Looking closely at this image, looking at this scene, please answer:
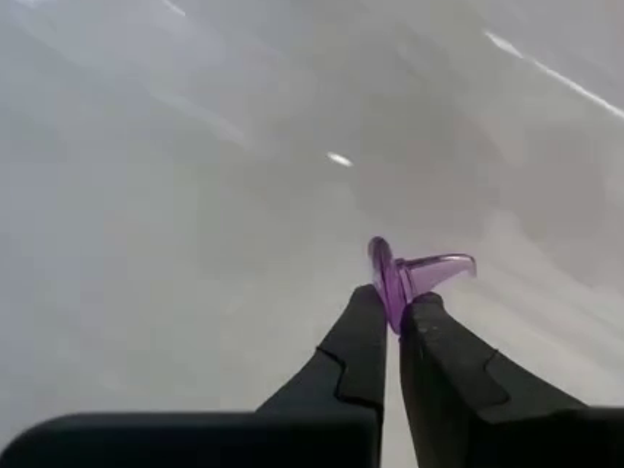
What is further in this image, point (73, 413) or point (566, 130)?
point (73, 413)

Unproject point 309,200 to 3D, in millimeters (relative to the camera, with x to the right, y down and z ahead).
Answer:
(0, -10, 143)

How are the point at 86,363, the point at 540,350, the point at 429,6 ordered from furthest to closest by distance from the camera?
the point at 86,363, the point at 540,350, the point at 429,6

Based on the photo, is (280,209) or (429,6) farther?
(280,209)

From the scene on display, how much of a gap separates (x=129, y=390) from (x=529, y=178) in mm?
156

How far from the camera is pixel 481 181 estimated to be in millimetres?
132

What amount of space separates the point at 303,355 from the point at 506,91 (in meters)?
0.104

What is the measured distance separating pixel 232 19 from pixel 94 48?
0.137 feet

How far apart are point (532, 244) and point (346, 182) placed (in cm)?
5.8

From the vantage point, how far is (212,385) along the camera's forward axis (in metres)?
0.172

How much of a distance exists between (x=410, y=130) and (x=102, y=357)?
5.26 inches

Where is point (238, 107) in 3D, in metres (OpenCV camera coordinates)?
(-0.021, -0.036, 0.138)

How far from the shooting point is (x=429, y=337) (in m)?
0.079

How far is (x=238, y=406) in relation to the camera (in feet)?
0.566

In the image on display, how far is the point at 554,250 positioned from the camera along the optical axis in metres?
0.134

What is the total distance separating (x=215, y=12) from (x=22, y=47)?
0.194 ft

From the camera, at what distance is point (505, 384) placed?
0.205 ft

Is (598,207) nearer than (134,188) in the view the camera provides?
Yes

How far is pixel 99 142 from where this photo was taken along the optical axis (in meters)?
0.149

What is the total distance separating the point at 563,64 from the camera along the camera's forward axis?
0.119 metres

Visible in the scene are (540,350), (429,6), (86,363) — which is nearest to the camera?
(429,6)

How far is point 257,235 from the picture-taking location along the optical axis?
0.150 m

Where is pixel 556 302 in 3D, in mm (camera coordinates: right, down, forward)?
(75, 21, 139)
